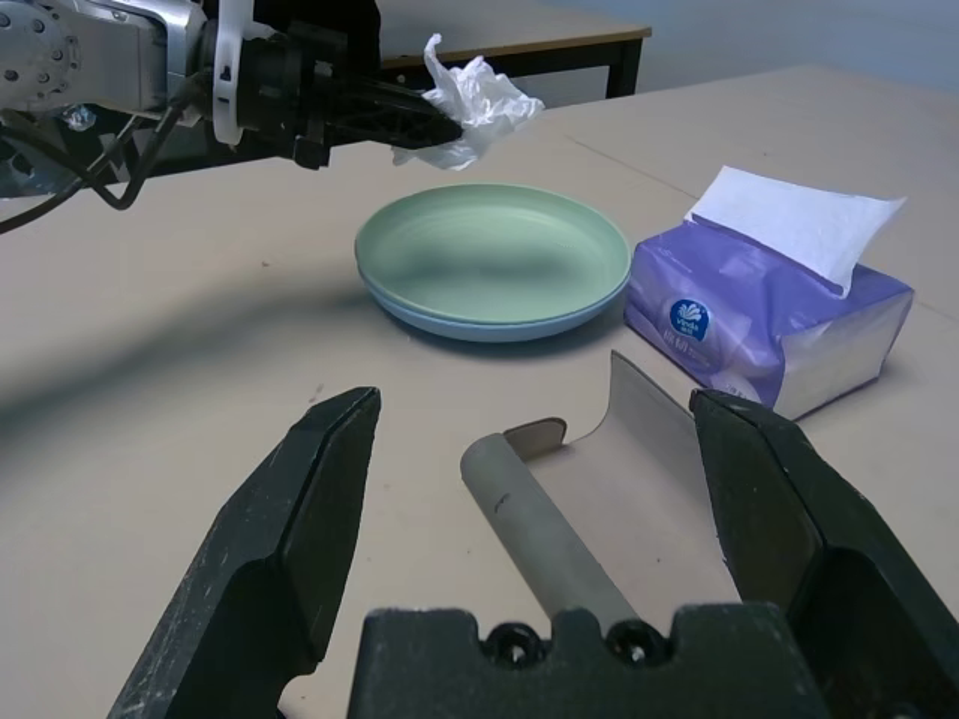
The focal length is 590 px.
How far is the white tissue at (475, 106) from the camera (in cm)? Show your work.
True size ≈ 5.8 cm
Endpoints: (456, 168), (488, 65)
Size in pixels = √((488 − 456)² + (168 − 65)²) = 108 px
Depth = focal length × true size / size in pixels = 590 × 5.8 / 108 = 31.7 cm
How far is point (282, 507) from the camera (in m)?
0.08
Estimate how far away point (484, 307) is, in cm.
38.1
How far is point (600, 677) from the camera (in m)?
0.06
